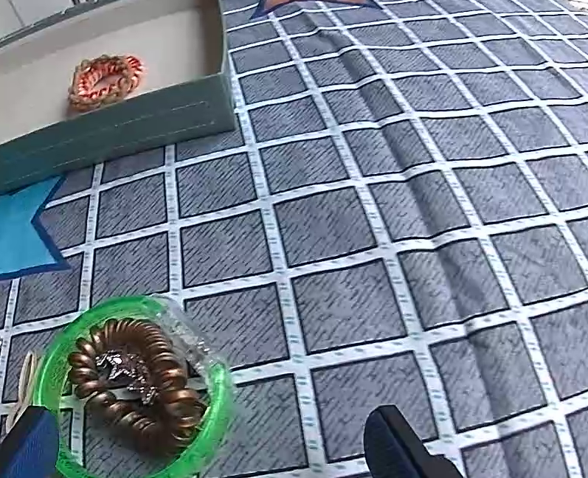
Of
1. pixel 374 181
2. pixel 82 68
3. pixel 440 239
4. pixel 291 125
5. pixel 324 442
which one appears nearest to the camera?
pixel 324 442

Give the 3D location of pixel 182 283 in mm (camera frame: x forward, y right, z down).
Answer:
(182, -46, 18)

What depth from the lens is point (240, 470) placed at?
13.1cm

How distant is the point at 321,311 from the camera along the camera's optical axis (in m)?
0.166

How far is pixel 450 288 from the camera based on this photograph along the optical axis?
0.167 meters

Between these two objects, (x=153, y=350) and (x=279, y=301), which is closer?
(x=153, y=350)

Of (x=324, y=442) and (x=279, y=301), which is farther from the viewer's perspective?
(x=279, y=301)

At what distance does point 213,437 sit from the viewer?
131 mm

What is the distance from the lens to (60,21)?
0.349 m

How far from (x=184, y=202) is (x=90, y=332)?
81mm

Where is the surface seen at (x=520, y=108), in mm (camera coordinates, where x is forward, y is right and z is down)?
(230, 132, -76)

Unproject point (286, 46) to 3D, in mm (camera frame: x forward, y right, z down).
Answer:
(296, -1, -134)

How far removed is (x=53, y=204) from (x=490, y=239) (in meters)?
0.220

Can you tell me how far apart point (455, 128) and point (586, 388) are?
0.142 meters

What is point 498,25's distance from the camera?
0.294 m

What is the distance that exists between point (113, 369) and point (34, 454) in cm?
6.5

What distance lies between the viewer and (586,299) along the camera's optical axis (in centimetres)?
15.6

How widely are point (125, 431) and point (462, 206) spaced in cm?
16.4

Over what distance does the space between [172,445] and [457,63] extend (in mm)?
267

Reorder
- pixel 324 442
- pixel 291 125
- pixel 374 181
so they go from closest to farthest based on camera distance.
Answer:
pixel 324 442, pixel 374 181, pixel 291 125

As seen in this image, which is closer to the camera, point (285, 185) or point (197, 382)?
point (197, 382)

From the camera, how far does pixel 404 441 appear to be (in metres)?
0.095

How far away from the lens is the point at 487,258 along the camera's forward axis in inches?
6.78
